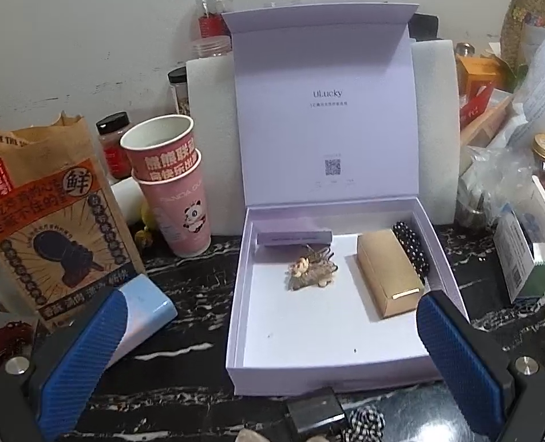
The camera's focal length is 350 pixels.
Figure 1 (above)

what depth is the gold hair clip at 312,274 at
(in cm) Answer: 39.9 centimetres
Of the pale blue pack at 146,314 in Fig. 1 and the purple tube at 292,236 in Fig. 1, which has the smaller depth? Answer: The pale blue pack
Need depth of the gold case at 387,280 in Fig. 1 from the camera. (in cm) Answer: 35.3 centimetres
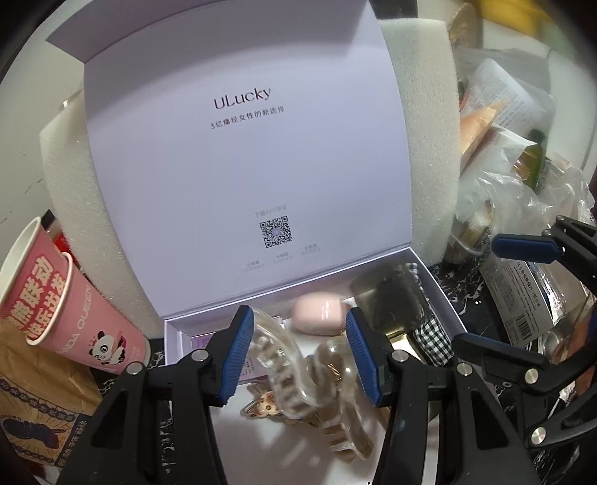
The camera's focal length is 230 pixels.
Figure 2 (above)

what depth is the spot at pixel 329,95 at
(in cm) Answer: 12.0 centimetres
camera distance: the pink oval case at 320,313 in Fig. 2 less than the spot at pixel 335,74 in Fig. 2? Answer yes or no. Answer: No
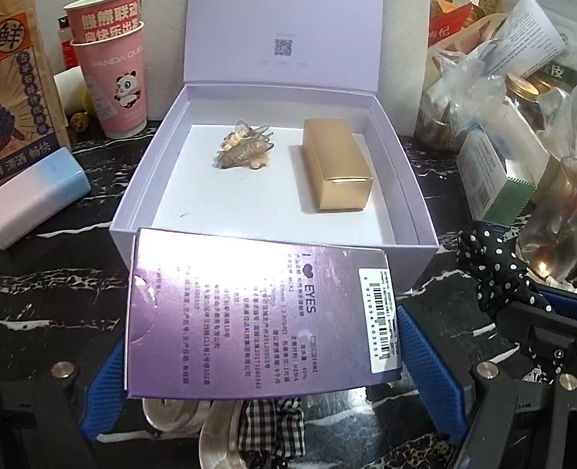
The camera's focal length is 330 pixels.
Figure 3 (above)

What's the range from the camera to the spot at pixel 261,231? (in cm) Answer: 27.0 centimetres
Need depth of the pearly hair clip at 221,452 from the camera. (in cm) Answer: 14.0 centimetres
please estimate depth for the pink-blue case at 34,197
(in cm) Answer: 23.4 centimetres
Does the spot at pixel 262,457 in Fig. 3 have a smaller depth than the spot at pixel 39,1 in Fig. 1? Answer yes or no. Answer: Yes
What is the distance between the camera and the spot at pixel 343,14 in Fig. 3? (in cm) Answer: 29.7 centimetres
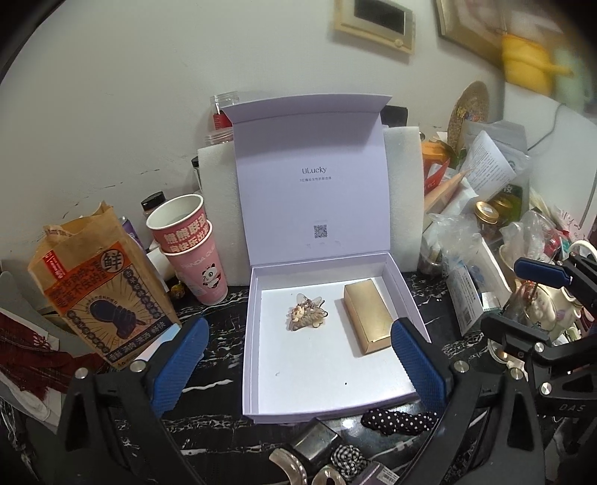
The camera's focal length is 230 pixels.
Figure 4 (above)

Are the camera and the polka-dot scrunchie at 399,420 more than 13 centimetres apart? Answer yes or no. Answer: Yes
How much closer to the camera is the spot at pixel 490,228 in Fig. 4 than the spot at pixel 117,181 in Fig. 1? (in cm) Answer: 23.6 centimetres
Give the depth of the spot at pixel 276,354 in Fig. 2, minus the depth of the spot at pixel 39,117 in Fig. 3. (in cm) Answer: -10.3 centimetres
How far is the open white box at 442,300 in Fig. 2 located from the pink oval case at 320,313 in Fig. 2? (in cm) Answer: 10.0 centimetres
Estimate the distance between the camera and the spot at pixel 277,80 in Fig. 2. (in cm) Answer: 11.0 centimetres
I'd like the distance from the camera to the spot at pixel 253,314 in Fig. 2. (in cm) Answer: 11.6 centimetres
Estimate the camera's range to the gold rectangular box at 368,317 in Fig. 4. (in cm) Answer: 28.4 centimetres
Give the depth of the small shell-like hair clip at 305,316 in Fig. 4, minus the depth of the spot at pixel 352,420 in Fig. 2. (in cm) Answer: 20.5 centimetres
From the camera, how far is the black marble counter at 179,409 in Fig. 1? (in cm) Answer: 30.4 centimetres
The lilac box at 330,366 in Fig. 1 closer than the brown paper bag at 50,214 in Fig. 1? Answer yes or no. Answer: Yes
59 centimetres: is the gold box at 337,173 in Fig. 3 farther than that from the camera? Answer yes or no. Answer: No
